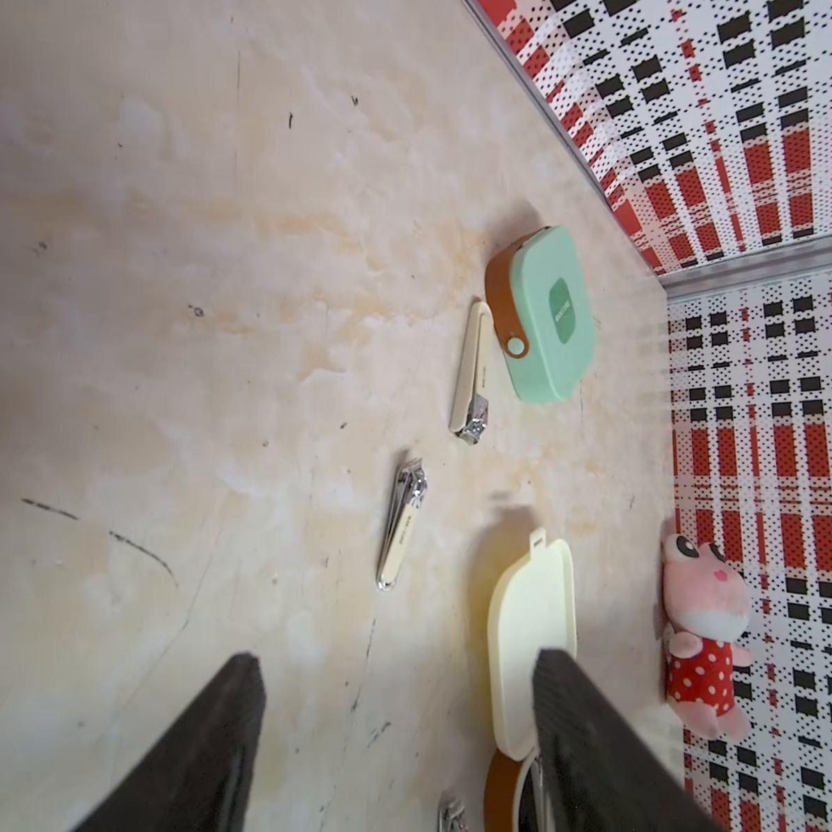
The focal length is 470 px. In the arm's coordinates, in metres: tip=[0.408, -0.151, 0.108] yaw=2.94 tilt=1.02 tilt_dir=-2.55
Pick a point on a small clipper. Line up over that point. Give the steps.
Small clipper: at (410, 483)
Going straight down, the gripper lands at: (187, 610)
Offset right in the image: about 0.103 m
Offset up in the image: about 0.041 m
Image right, in the arm's axes = (cos(yaw), sin(yaw)) = (cos(2.94), sin(2.94)) = (-0.980, 0.200)
Image up, in the arm's axes = (-sin(yaw), cos(yaw)) = (-0.200, -0.980)
Move = offset right * image right + offset up * image up = 0.103 * (-0.980, 0.200) + 0.041 * (-0.200, -0.980) = (-0.109, -0.020) m
New position = tip + move = (0.408, -0.151) + (-0.109, -0.020) = (0.299, -0.171) m
Length of the move = sqrt((-0.109)^2 + (-0.020)^2) = 0.111 m
Lined up before the move (within 0.02 m)? 0.111 >= 0.02, so no
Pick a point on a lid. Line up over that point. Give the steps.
Lid: at (530, 619)
Going straight down, the gripper lands at: (187, 610)
Offset right in the image: about 0.245 m
Offset up in the image: about -0.043 m
Image right, in the arm's axes = (cos(yaw), sin(yaw)) = (cos(2.94), sin(2.94)) = (-0.980, 0.200)
Image up, in the arm's axes = (-sin(yaw), cos(yaw)) = (-0.200, -0.980)
Move = offset right * image right + offset up * image up = 0.245 * (-0.980, 0.200) + (-0.043) * (-0.200, -0.980) = (-0.231, 0.091) m
New position = tip + move = (0.408, -0.151) + (-0.231, 0.091) = (0.177, -0.060) m
Length of the move = sqrt((-0.231)^2 + 0.091^2) = 0.248 m
Lined up before the move (within 0.02 m)? 0.248 >= 0.02, so no
